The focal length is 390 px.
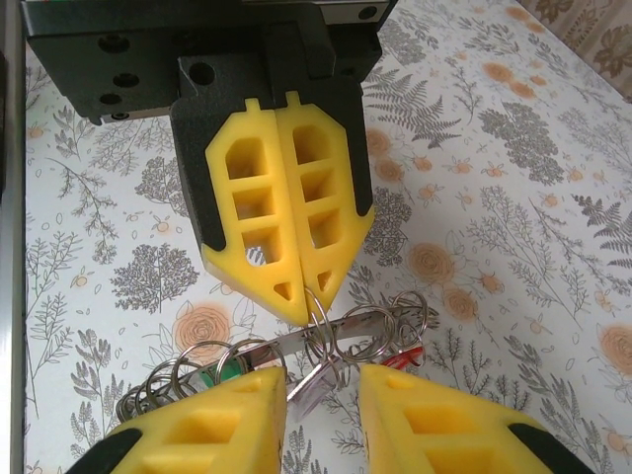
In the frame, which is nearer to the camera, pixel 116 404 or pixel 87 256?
pixel 116 404

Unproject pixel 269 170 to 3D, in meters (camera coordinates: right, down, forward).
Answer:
(-0.013, -0.018, 0.103)

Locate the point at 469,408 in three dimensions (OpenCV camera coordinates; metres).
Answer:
(0.027, 0.030, 0.068)

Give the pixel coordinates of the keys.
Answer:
(312, 379)

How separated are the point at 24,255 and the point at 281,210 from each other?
287 mm

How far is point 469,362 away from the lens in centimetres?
29.1

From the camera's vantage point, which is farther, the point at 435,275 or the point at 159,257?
the point at 435,275

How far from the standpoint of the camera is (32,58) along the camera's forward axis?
41.0cm

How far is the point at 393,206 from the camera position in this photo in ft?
1.19

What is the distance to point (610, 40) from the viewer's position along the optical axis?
1.793 feet

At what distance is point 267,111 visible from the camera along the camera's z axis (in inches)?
4.00

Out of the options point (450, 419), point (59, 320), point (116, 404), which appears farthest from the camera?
point (59, 320)

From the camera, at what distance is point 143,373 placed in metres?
0.26

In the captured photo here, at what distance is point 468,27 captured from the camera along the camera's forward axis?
0.56 meters

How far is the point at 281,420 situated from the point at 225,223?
4.9cm

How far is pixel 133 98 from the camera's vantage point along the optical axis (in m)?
0.11

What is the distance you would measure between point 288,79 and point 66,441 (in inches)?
10.13

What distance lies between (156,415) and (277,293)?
1.91 inches
